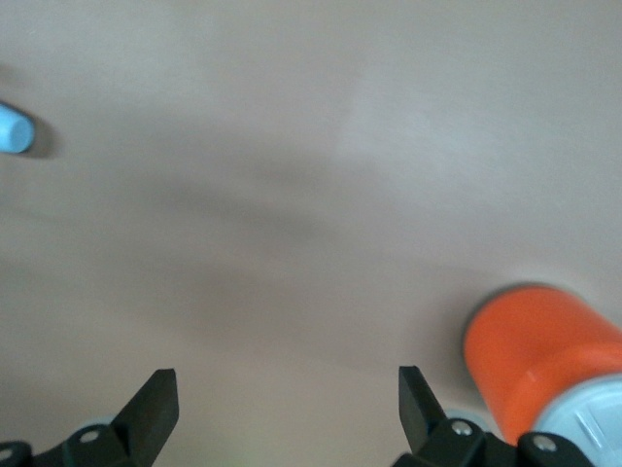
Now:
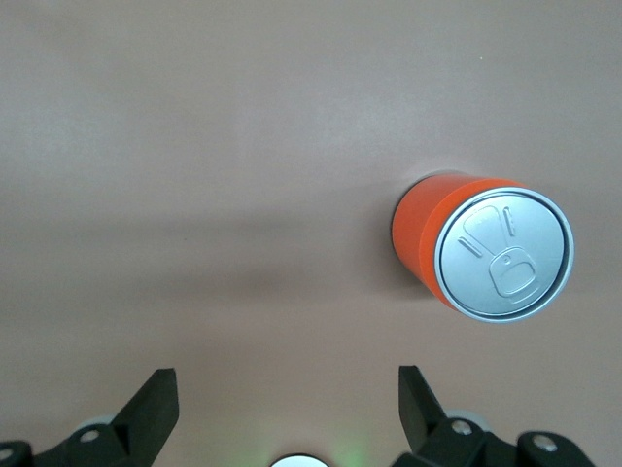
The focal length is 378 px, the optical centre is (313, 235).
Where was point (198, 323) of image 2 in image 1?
[220, 348]
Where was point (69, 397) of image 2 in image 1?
[65, 373]
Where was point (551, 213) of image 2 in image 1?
out of view
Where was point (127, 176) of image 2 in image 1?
[193, 171]
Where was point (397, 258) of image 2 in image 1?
[462, 356]
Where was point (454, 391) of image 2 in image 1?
out of view
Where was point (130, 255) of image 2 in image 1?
[170, 255]
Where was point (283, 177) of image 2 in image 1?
[365, 228]
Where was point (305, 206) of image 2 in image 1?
[379, 268]
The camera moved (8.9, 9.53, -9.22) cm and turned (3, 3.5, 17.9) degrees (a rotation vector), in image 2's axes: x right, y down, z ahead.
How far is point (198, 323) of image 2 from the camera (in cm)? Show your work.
Same point in image 1: (220, 348)
Lens distortion: small
Corrected for the turn = (220, 348) rotated by (-3, -3.5, -17.9) degrees = (237, 399)
Shift in y = 399 - 323 = 76 px
Pixels from centre = 399 - 235 = 164 px
Depth = (focal length * move down - pixels from centre * move ahead) / shift = (378 * 9.53 - 164 * (-9.22)) / 76 = (3602.34 - (-1512.08)) / 76 = 5114.42 / 76 = 67.3 cm
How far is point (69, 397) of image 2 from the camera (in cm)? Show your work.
Same point in image 1: (65, 373)
Lens distortion: small
Corrected for the turn = (65, 373) rotated by (-3, -3.5, -17.9) degrees = (86, 480)
Shift in y = 480 - 397 = 83 px
Pixels from centre = 480 - 235 = 245 px
Depth = (focal length * move down - pixels from centre * move ahead) / shift = (378 * 9.53 - 245 * (-9.22)) / 83 = (3602.34 - (-2258.9)) / 83 = 5861.24 / 83 = 70.6 cm
